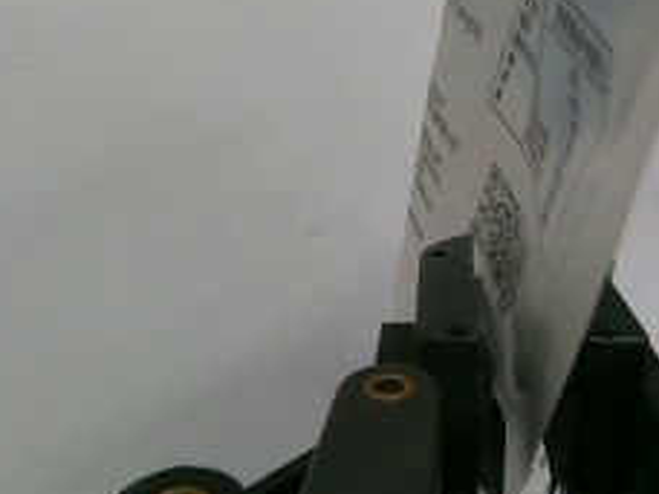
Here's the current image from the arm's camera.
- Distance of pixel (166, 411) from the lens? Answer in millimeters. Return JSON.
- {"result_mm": 152}
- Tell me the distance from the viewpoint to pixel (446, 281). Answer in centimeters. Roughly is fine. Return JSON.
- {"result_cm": 9}
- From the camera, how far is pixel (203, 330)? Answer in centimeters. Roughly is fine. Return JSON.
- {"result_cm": 16}
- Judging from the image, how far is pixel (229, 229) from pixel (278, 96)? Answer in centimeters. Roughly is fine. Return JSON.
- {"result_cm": 5}
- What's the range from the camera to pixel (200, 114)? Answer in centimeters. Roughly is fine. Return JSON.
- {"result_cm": 20}
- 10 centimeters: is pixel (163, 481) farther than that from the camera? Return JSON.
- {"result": false}
